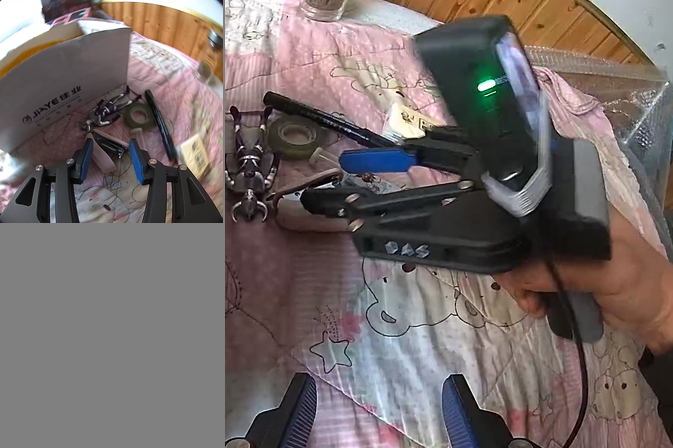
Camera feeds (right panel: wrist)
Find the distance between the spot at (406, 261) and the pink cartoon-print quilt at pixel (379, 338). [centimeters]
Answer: 8.9 cm.
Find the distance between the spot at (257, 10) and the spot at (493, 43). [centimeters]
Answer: 46.2 cm.
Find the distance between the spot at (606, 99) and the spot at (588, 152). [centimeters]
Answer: 76.8 cm.
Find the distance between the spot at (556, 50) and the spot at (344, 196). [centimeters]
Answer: 66.9 cm.
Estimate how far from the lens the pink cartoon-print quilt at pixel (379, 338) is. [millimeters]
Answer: 217 mm.
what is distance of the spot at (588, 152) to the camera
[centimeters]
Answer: 15.6 cm.
